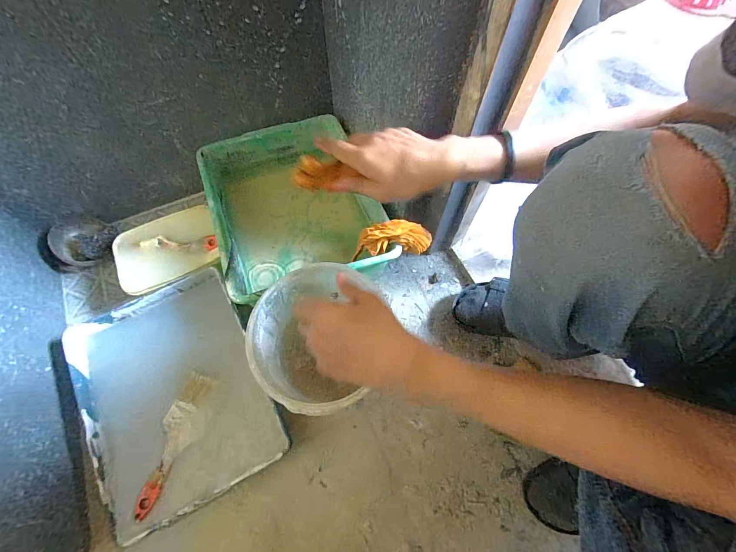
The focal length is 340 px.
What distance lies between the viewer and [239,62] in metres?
0.624

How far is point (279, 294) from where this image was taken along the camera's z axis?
52.7 cm

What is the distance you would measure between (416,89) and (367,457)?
575 millimetres

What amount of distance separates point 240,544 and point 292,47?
2.835 feet

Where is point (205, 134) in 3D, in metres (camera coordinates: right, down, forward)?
(-0.338, -0.293, 0.698)

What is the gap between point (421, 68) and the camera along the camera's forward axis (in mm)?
393

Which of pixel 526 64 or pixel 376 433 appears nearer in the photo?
pixel 526 64

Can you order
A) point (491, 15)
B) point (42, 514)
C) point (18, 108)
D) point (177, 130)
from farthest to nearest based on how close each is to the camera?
1. point (177, 130)
2. point (18, 108)
3. point (42, 514)
4. point (491, 15)

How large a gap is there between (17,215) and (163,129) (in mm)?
320

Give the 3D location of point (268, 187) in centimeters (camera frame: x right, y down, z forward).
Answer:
(-23.0, -20.3, 77.6)

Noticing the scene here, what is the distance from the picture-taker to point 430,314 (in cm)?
68.9

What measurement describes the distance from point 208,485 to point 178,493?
46 millimetres

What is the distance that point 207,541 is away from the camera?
0.539 meters

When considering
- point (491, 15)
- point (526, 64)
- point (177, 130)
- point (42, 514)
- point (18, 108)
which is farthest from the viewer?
point (177, 130)

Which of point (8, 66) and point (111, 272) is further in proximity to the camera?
point (111, 272)

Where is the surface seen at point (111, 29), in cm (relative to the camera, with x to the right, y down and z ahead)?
(-38.7, -37.1, 50.6)

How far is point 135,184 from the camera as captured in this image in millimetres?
727

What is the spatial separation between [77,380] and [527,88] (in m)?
0.807

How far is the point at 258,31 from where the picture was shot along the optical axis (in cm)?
59.4

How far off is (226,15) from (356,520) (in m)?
0.854

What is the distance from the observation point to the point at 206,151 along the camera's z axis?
70.3 cm

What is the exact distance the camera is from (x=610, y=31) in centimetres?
47.2

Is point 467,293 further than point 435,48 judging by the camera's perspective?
Yes
